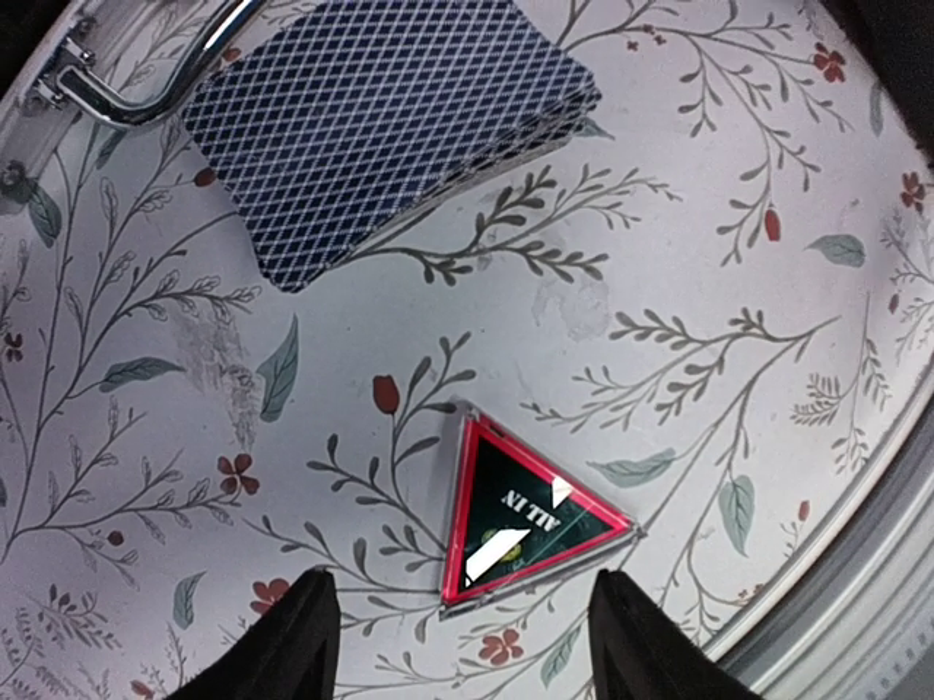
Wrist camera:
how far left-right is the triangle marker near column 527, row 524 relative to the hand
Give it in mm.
right: 18 mm
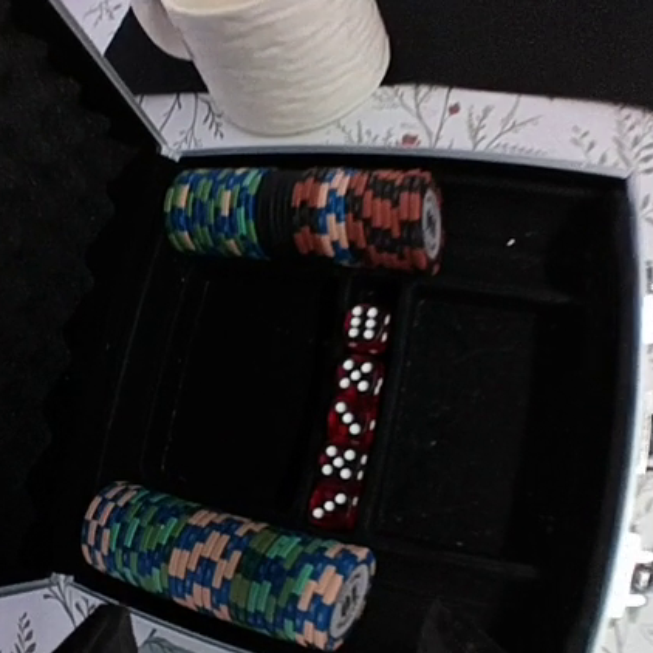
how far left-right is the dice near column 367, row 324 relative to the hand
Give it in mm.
right: 33 mm
